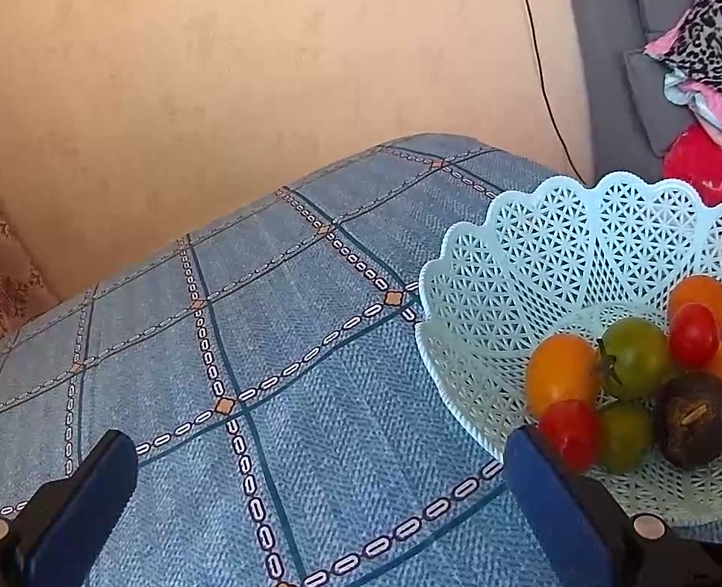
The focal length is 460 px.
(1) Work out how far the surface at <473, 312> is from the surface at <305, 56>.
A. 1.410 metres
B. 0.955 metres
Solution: B.
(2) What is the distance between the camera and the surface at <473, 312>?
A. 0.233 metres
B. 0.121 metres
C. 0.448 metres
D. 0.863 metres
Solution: A.
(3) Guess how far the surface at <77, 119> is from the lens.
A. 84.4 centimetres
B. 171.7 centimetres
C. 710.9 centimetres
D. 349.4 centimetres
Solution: A.
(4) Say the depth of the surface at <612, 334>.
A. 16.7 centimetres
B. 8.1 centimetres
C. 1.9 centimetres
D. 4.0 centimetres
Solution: A.
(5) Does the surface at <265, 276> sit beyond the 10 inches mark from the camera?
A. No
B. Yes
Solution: B.
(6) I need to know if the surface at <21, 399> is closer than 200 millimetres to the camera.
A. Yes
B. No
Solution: B.
